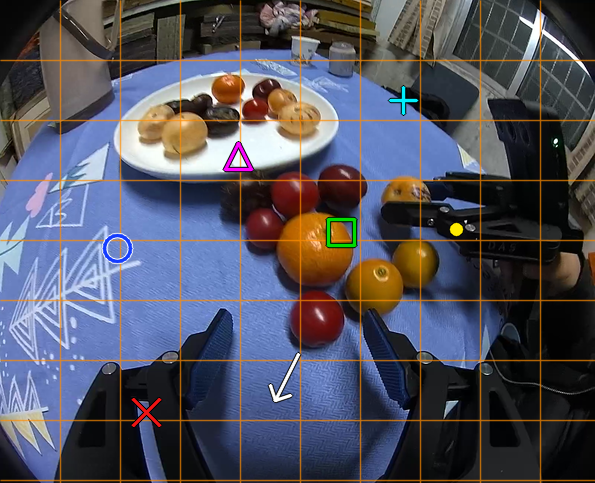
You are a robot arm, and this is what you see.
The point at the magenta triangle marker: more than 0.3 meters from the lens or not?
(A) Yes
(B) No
B
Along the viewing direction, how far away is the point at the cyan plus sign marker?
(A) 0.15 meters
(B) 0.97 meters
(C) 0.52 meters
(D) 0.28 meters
B
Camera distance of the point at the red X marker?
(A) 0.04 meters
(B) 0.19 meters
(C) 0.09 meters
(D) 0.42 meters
C
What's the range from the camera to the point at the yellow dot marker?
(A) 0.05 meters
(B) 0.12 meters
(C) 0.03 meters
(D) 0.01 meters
B
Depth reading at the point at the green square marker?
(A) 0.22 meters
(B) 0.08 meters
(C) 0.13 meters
C
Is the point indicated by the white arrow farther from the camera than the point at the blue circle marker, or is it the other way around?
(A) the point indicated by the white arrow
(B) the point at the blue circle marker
B
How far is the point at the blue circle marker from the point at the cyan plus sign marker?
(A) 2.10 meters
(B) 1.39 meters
B
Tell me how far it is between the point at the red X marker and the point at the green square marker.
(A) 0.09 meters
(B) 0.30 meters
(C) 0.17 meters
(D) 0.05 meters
C
